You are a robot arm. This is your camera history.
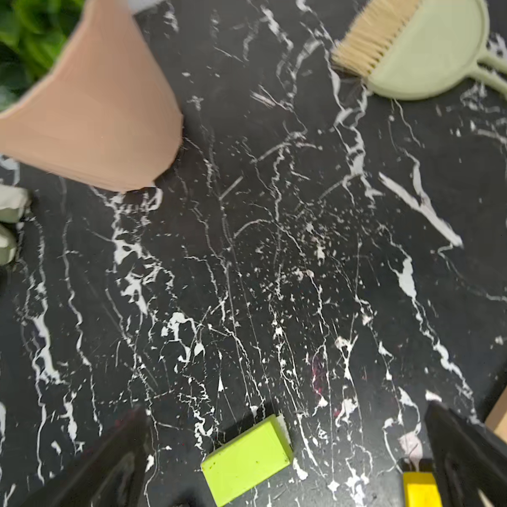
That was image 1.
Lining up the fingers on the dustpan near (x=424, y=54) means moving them 0.109 m to the right and 0.124 m up.
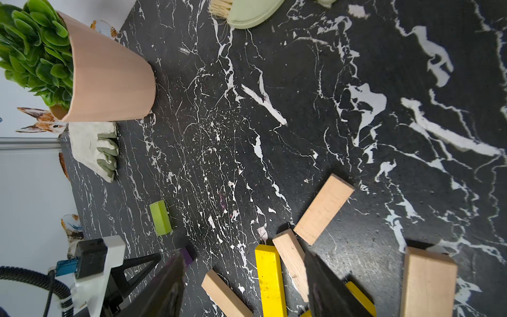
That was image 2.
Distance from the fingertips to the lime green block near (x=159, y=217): 0.298 m.
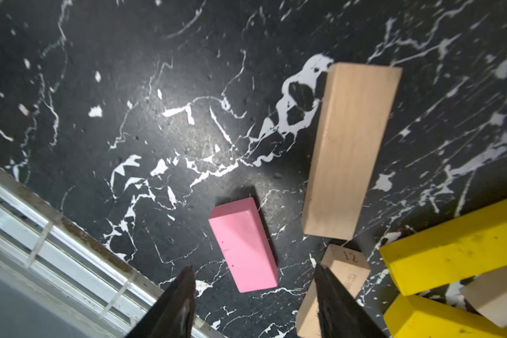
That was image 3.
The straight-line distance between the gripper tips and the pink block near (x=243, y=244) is 0.034 m.
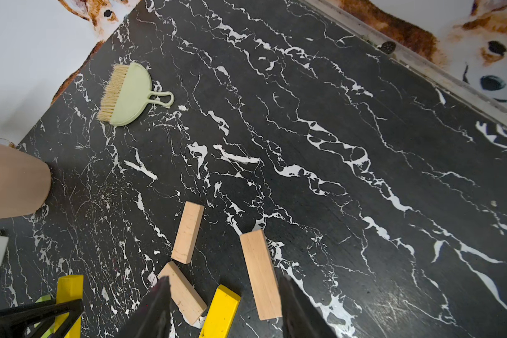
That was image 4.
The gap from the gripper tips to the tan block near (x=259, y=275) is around 0.170 m.
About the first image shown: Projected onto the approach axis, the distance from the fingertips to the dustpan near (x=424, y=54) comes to 0.220 m.
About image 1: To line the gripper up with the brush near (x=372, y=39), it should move 0.067 m to the right and 0.135 m up.
